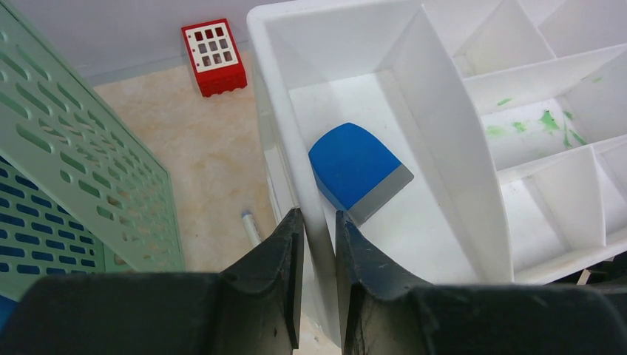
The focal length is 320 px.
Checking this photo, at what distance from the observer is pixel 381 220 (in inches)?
7.45

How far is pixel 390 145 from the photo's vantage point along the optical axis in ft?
0.666

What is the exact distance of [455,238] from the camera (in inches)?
7.46

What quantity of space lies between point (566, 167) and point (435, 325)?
21.5cm

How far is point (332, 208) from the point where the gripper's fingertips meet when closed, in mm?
36

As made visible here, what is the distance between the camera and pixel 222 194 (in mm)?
396

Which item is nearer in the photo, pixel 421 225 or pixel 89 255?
pixel 421 225

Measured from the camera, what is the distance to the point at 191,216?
38.3 cm

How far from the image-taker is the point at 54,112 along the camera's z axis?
0.185 metres

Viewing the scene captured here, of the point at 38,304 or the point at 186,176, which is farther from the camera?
the point at 186,176

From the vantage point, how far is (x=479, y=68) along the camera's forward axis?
0.774 ft

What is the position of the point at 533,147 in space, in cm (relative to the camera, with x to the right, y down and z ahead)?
(14.8, -2.1, 21.9)

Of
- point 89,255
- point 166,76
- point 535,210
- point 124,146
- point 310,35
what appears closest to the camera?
point 310,35

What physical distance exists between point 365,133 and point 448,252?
8.5 cm

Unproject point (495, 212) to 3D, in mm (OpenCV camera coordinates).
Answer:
(97, 19, 173)

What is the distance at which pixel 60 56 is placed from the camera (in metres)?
0.204

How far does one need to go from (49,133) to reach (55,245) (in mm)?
154

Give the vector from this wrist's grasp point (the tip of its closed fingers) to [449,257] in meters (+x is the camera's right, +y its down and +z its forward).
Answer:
(0.076, 0.028, 0.037)

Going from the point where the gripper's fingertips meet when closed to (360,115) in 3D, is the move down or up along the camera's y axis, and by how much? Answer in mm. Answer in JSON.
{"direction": "up", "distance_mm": 59}

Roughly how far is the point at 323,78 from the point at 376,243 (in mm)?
111

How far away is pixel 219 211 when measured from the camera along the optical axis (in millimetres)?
389

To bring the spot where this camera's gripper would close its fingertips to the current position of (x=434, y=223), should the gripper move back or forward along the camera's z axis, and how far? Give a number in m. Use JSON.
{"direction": "forward", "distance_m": 0.041}

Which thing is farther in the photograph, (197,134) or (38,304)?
(197,134)

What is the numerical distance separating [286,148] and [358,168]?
5.6 centimetres

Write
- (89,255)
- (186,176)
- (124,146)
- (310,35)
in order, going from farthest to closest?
1. (186,176)
2. (89,255)
3. (124,146)
4. (310,35)

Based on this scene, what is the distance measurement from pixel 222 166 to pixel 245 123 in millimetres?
67

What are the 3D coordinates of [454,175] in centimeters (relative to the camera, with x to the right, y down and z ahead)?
(8.0, -0.1, 18.8)
